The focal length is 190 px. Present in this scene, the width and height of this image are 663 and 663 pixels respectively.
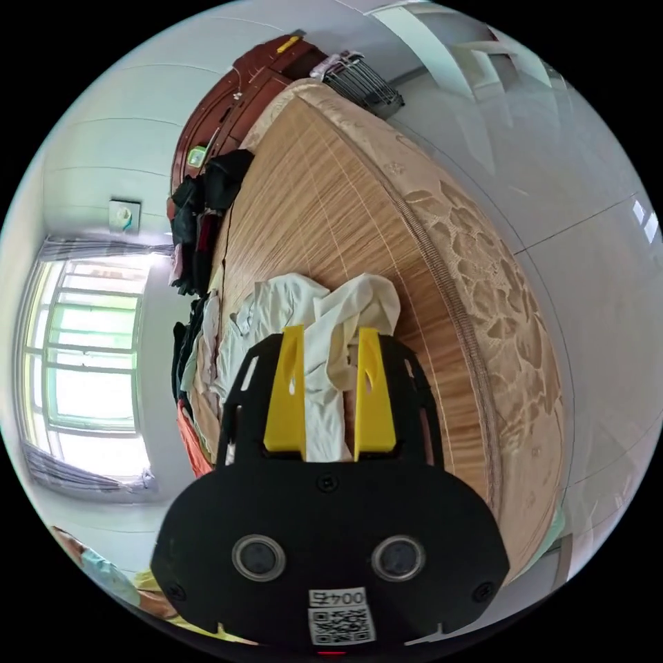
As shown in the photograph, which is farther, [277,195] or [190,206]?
[190,206]

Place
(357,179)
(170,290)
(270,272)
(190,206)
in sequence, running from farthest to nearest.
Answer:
(170,290), (190,206), (270,272), (357,179)

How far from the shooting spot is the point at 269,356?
9.2 centimetres

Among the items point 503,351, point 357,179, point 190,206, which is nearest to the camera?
point 503,351

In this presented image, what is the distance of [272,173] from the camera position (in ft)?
1.63

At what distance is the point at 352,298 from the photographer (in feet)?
0.56

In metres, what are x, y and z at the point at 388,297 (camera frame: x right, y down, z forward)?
(0.051, -0.035, 0.172)

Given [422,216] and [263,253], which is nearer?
[422,216]

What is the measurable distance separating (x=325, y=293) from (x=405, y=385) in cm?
18.5

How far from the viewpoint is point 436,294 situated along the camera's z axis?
0.15 metres

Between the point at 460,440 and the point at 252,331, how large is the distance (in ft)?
1.45

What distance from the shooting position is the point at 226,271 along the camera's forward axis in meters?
0.72

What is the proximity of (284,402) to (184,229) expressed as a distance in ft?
5.06

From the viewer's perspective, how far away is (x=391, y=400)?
0.07 meters

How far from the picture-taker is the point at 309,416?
0.26m

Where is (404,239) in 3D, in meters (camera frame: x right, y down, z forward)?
(0.075, -0.100, 0.178)

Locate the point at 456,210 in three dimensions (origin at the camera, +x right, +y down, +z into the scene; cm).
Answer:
(13.2, -13.3, 15.5)

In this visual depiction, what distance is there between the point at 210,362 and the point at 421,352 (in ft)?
2.61

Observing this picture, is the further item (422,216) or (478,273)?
(422,216)

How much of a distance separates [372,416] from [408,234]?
0.602 ft

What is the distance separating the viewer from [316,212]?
0.948 ft

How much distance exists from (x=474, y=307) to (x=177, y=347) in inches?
50.61

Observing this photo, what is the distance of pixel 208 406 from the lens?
2.368 ft
